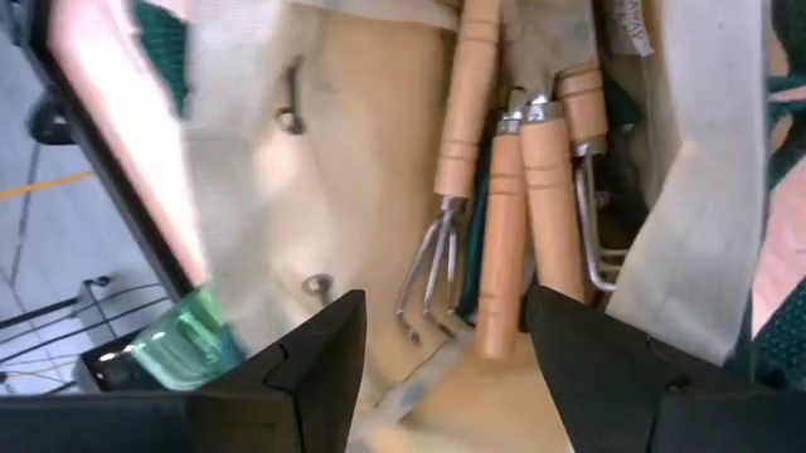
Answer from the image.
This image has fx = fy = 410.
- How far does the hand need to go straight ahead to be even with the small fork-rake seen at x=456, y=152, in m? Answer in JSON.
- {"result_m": 0.077}
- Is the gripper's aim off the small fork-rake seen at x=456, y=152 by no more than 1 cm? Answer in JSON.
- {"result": false}
